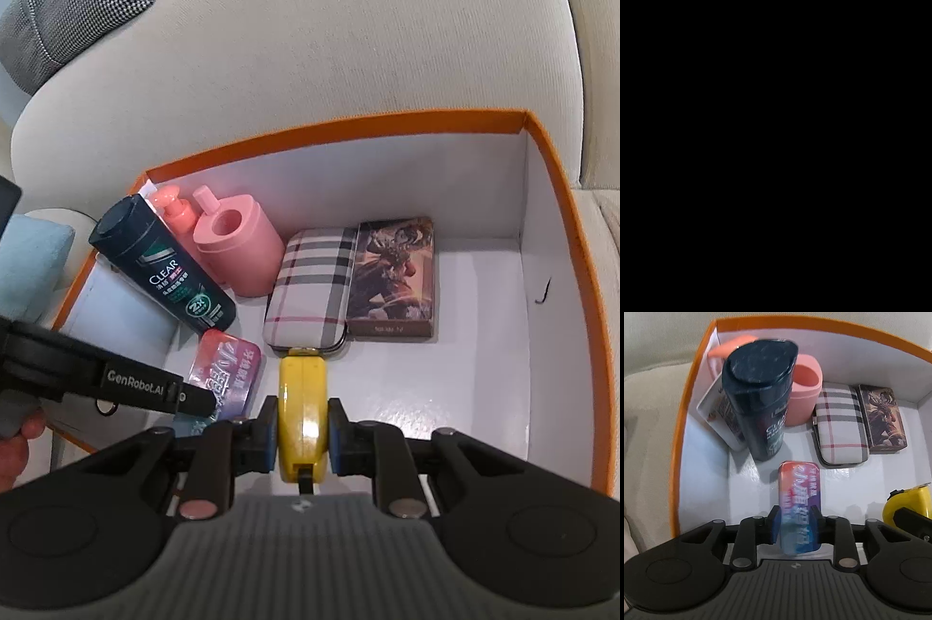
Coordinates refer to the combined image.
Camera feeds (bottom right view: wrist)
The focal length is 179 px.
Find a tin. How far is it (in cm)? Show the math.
Location: (799, 506)
Edge pixels: (799, 461), (799, 554)
Span in pixels = 554 − 461 = 93 px
Real span ≈ 8.7 cm
Depth = focal length × real span ÷ span in pixels = 179 × 8.7 ÷ 93 = 16.7 cm
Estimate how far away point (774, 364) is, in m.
0.073
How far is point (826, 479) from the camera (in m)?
0.198
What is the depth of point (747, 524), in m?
0.090
